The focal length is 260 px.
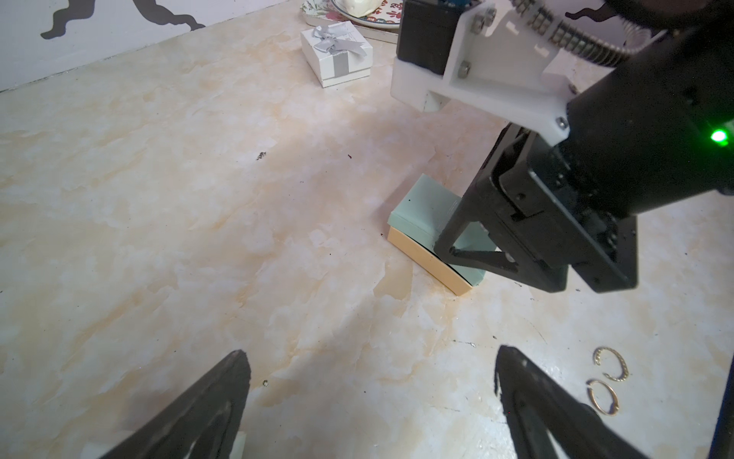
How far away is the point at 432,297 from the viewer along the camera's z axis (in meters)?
0.215

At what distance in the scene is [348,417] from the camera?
0.173 m

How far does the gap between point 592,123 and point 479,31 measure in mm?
60

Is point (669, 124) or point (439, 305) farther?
point (439, 305)

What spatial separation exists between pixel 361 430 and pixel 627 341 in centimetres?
21.6

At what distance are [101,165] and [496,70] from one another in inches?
14.62

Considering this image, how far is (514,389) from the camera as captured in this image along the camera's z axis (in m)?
0.084

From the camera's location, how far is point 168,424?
0.204 ft

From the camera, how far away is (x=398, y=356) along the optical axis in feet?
0.630

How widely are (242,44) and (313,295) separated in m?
0.390

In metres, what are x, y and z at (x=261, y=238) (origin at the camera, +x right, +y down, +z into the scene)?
(-0.099, 0.016, 0.235)

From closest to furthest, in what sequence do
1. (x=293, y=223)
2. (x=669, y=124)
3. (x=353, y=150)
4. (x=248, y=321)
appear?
(x=669, y=124) → (x=248, y=321) → (x=293, y=223) → (x=353, y=150)

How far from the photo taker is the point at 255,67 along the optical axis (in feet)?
1.200

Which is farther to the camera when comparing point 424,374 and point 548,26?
point 424,374

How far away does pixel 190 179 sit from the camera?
0.264 meters

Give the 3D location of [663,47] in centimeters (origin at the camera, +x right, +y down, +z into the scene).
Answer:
(10.3, -5.6, 8.9)

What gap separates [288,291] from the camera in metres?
0.212

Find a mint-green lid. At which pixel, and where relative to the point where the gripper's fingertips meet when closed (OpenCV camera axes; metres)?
(426, 209), offset (0.044, -0.058, 0.107)
